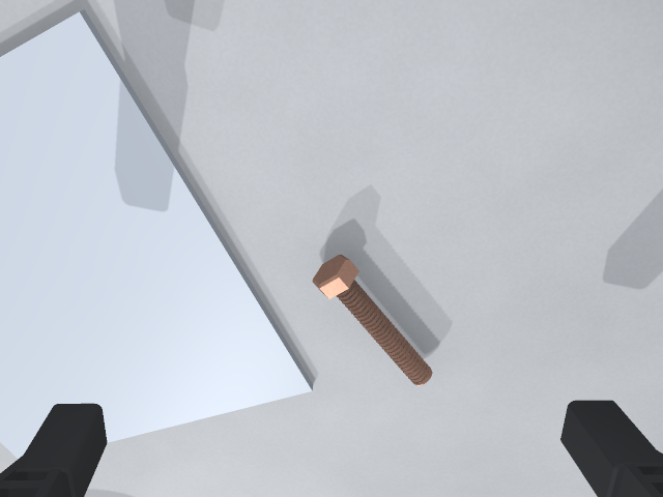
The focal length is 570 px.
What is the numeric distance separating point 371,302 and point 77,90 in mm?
79

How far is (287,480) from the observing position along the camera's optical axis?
0.18 meters

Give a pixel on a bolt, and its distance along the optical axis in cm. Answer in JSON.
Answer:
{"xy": [371, 316], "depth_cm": 13.5}

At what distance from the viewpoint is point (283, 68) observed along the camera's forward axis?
11.2cm

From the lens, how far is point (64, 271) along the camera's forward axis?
14.0cm

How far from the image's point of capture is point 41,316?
148 millimetres

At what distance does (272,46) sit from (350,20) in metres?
0.02

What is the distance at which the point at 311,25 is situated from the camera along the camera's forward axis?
0.353ft

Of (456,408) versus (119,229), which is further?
(456,408)

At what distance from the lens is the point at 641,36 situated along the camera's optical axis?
105mm

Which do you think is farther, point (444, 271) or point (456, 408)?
point (456, 408)

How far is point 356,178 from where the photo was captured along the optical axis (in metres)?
0.12

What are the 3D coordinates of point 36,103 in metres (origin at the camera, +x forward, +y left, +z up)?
(0.117, 0.062, 0.031)

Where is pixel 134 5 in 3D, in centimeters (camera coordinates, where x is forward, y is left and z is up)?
(10.8, 3.8, 4.6)

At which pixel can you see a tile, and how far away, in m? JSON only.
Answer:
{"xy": [58, 253], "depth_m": 0.137}

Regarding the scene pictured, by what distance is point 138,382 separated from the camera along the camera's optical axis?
15.9 centimetres

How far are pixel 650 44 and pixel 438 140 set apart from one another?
0.131 feet

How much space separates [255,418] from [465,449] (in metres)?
0.06
